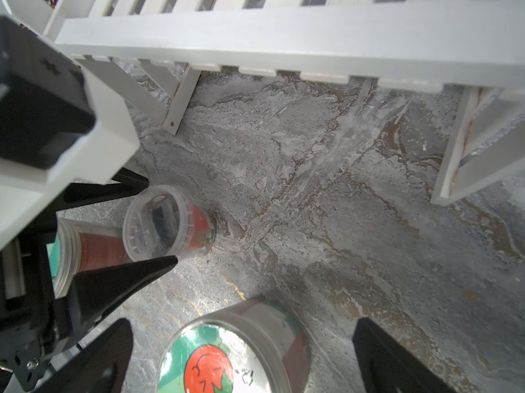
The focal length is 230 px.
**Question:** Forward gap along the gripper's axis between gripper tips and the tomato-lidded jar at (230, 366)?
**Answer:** 14 millimeters.

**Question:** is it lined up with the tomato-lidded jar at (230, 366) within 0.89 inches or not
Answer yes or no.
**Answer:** No.

